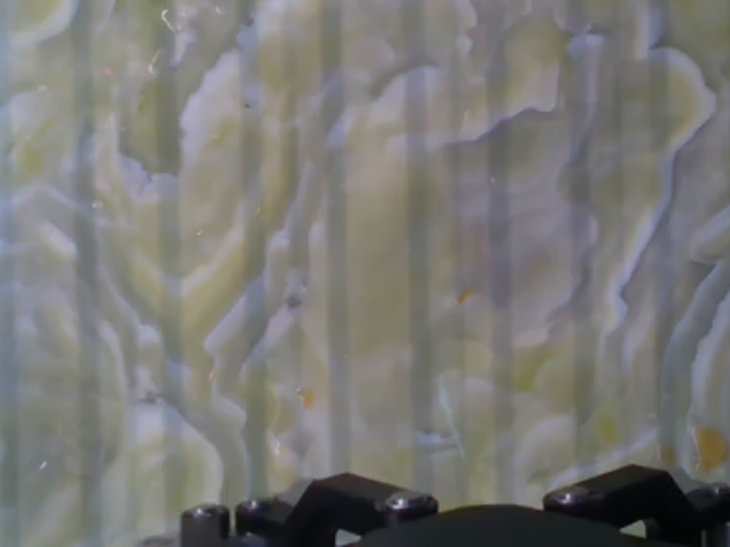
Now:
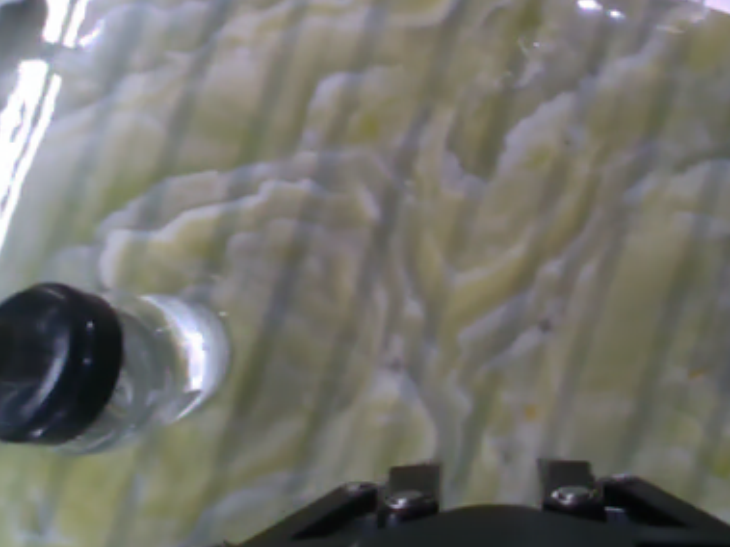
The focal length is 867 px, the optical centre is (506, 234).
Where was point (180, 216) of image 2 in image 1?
out of view
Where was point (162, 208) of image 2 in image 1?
out of view
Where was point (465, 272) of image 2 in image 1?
[188, 276]
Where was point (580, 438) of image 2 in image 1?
[371, 404]
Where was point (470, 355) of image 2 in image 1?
[225, 360]
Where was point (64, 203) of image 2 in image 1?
out of view
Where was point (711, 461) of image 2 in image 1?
[510, 378]
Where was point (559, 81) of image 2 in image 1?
[216, 44]
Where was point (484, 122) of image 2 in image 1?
[153, 114]
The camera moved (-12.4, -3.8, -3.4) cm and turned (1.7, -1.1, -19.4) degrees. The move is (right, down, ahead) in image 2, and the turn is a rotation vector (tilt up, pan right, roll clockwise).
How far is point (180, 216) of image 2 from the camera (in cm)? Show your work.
In image 1: out of view, so can't triangulate
Depth ≈ 45.8 cm
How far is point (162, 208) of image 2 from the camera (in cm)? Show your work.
In image 1: out of view, so can't triangulate
Depth ≈ 45.8 cm
